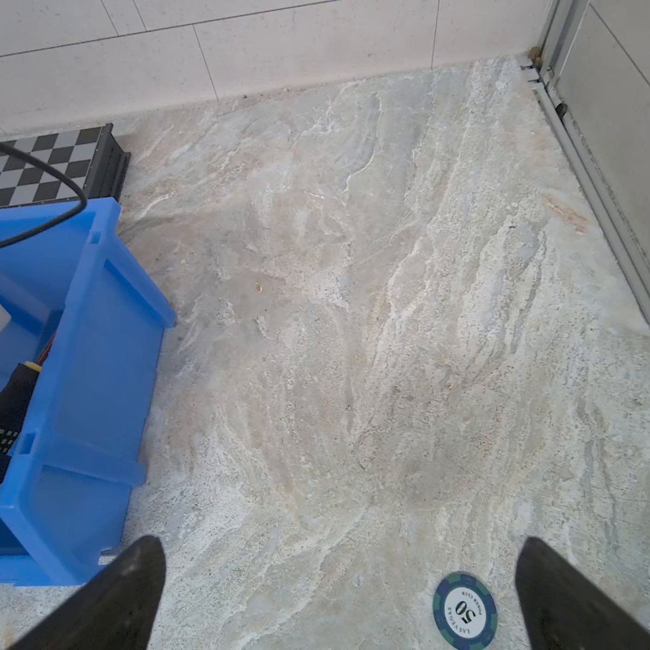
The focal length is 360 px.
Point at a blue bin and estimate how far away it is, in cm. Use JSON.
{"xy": [46, 538], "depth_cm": 20.5}
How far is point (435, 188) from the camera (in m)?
0.393
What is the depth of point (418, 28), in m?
0.456
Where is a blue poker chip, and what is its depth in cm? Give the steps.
Pixel: (465, 605)
Edge pixels: (433, 610), (496, 610)
Apparent size = 496 − 433 = 63 px
True size ≈ 4.1 cm
Depth = focal length × true size / apparent size = 360 × 4.1 / 63 = 23.4 cm
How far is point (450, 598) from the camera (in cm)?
24.1
